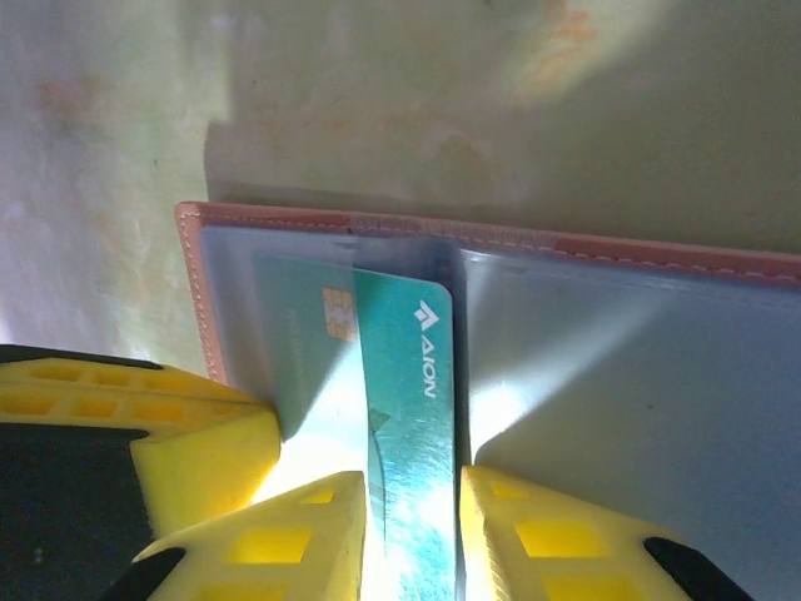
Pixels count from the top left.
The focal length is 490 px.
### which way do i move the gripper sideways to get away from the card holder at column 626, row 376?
left

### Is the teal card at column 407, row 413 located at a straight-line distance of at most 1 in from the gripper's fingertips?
yes

